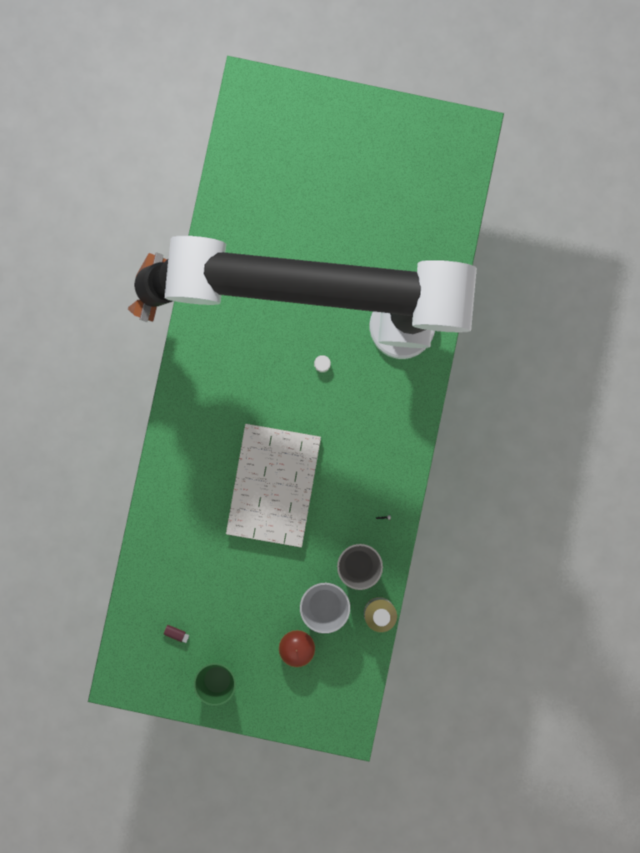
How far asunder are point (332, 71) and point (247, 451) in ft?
3.74

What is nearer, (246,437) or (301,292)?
(301,292)

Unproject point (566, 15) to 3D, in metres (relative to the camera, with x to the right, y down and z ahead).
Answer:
(0.568, -0.948, 3.866)

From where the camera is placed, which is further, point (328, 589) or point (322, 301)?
point (328, 589)

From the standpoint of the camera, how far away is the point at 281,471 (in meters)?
3.13

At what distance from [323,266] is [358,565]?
0.68 metres

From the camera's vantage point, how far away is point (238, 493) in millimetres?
3134

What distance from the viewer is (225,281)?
9.059 ft

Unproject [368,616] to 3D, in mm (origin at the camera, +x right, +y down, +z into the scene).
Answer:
(89, 344, 3045)

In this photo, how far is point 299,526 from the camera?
3.13m

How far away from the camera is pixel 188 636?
3.14 metres

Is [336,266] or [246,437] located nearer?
[336,266]

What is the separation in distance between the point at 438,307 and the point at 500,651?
1.38m

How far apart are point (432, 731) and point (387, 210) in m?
1.26

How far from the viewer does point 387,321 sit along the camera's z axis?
2.97m

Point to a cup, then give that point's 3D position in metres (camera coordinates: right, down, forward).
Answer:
[360, 566], at (0.076, 0.264, 3.151)

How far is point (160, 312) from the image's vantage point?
12.583 ft

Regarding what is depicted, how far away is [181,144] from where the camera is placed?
385.3 centimetres
